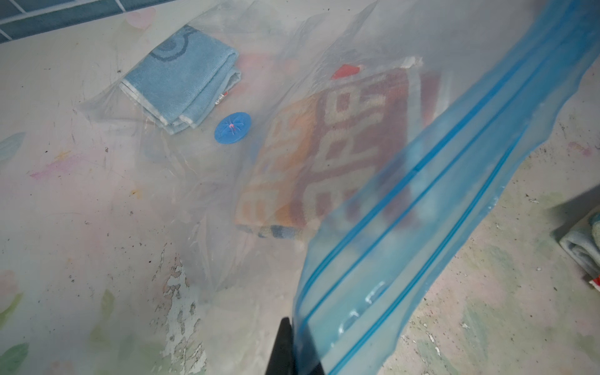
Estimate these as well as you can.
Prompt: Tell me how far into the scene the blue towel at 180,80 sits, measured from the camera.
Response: 292 mm

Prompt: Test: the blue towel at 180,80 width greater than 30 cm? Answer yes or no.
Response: No

